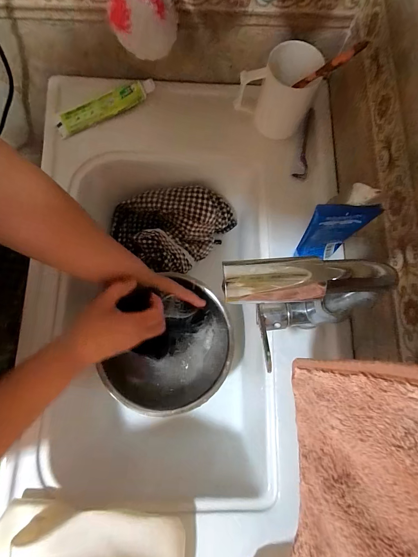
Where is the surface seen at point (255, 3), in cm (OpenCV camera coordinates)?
(6.1, -36.4, 36.6)

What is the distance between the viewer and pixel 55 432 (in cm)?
45.9

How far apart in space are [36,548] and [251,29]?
700 mm

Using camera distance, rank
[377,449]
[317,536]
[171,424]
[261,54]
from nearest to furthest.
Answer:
[377,449]
[317,536]
[261,54]
[171,424]

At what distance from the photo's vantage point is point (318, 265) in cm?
17.6

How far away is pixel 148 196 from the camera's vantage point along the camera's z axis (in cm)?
47.7

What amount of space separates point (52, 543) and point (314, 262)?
39.7 centimetres

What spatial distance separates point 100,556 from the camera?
11.72 inches

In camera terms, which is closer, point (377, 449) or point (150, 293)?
point (377, 449)

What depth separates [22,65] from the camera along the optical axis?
457 mm

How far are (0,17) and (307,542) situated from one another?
28.93 inches

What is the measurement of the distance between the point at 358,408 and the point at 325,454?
10.2 centimetres

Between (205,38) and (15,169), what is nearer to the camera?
(15,169)

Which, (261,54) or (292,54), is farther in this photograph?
(261,54)

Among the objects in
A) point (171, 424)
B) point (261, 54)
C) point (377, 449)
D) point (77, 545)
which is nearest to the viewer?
point (377, 449)

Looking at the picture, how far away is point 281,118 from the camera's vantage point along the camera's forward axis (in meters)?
0.422

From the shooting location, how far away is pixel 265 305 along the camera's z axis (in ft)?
1.130

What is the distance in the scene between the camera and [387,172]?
1.067 feet

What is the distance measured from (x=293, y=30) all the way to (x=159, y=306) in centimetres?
44.6

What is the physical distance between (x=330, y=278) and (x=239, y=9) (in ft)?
1.363

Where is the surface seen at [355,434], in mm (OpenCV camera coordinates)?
(96, 102, 181)

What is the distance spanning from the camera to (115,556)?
30.1 cm

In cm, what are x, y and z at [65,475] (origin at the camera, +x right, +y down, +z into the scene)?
(-22.2, 30.4, 42.7)
